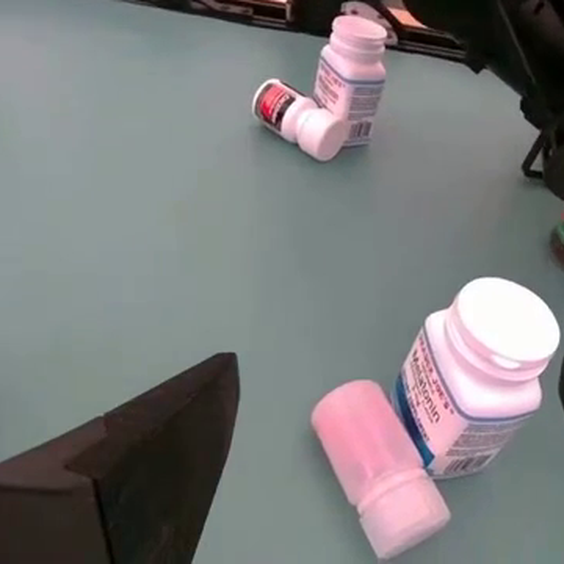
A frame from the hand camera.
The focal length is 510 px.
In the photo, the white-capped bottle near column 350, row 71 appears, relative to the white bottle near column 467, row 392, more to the left.
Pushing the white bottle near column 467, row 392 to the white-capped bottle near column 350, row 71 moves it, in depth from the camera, farther
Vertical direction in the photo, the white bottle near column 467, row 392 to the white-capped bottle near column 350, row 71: up.
